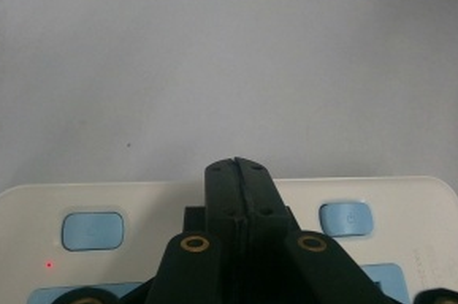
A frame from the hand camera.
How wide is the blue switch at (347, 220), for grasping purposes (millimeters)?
11 mm.
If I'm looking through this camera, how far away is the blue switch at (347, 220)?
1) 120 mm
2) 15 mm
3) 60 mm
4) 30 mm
1
